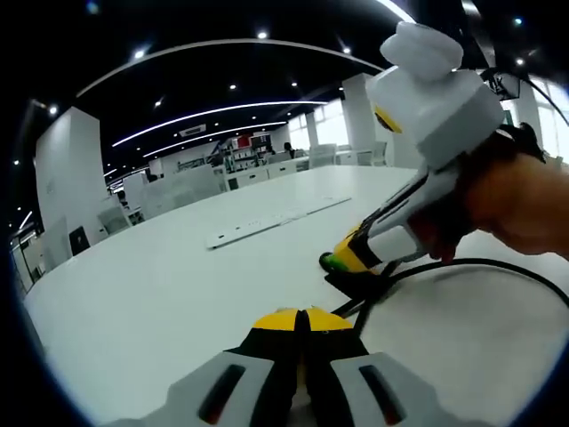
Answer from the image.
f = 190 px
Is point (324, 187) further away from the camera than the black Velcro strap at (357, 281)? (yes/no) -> yes
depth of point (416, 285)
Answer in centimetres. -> 12.5 centimetres
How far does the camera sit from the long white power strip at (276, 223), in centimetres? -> 31.0 centimetres
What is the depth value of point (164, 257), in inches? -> 10.1 inches
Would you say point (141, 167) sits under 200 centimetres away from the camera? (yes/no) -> no
